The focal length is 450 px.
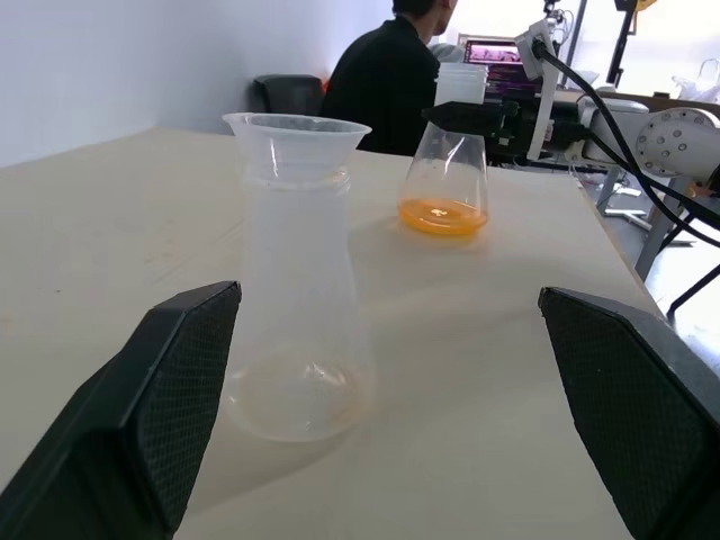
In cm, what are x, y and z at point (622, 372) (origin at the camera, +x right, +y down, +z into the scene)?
(4.3, 1.6, 7.1)

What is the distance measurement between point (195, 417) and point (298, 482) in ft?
0.49

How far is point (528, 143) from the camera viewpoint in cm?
38.1

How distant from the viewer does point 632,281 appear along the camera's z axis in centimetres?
41.5

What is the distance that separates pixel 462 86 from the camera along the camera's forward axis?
0.37 m

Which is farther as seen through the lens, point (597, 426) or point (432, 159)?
point (432, 159)

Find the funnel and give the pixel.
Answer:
(295, 134)

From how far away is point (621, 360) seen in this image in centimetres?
7.2

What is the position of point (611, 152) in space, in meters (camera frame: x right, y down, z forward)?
(0.216, -0.103, 0.376)

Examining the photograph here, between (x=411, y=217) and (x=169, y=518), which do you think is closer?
(x=169, y=518)

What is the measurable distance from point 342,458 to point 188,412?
0.16m

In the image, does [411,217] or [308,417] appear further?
[411,217]

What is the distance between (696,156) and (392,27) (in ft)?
2.62

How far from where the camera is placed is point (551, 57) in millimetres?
347

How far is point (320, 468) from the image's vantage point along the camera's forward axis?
211 millimetres

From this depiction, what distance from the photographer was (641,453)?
2.63 inches

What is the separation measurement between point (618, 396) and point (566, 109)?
383 millimetres

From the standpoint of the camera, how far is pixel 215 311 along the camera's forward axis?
0.281 feet
